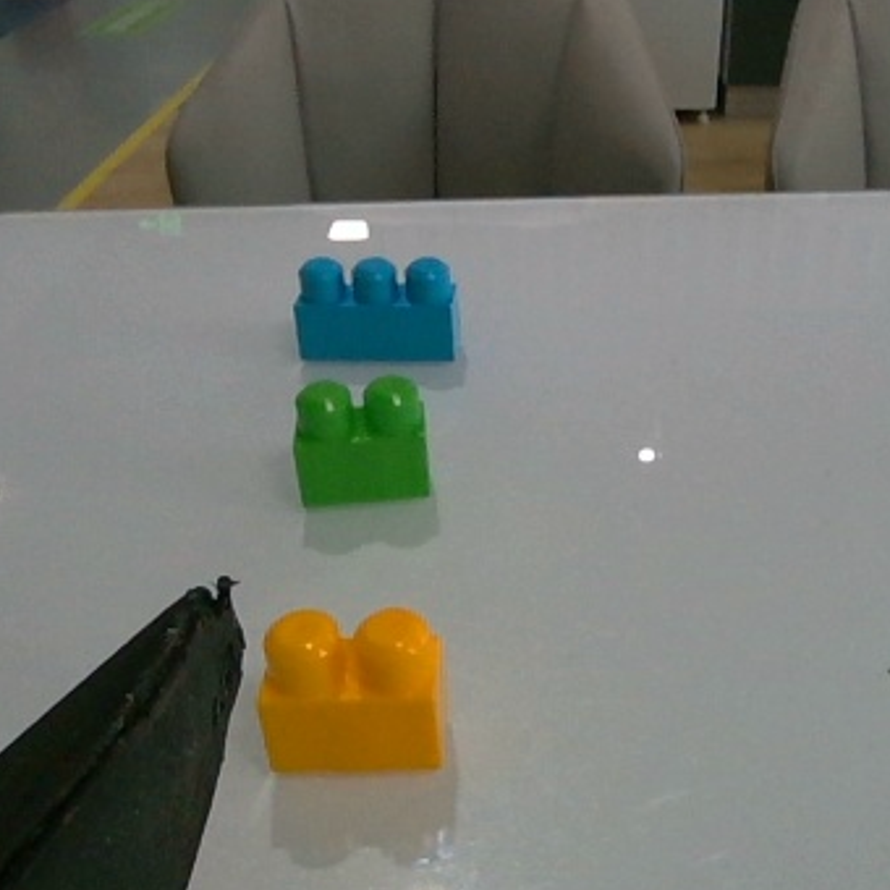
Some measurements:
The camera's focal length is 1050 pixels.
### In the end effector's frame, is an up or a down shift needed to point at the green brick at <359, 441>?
down

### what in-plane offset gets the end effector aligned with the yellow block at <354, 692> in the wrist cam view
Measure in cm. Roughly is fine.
7 centimeters left; 22 centimeters down

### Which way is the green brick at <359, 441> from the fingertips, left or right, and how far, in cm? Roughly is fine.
9 centimeters left

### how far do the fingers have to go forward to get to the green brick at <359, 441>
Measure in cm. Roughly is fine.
33 centimeters

